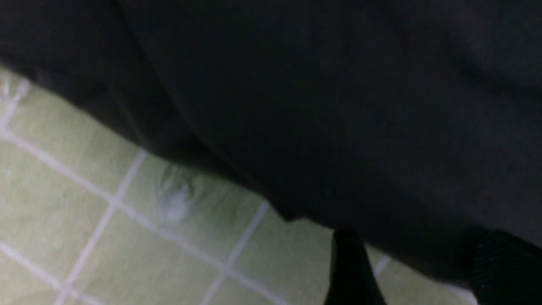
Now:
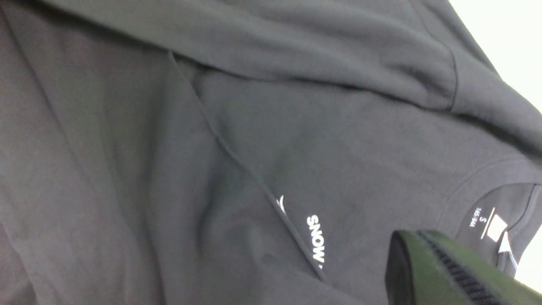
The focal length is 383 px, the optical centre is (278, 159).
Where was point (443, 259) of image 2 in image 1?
on the gripper
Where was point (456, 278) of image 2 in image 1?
on the gripper
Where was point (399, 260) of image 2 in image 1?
on the gripper
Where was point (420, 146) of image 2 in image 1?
out of view
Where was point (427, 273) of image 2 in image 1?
on the gripper
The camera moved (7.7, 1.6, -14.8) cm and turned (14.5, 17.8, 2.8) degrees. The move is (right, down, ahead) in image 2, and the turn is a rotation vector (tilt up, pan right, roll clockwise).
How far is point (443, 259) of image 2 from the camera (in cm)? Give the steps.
Match in image 1: it moves with the camera, so can't triangulate
Depth ≈ 9.1 cm
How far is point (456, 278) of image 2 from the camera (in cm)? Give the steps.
Match in image 1: it moves with the camera, so can't triangulate
Depth ≈ 8.4 cm
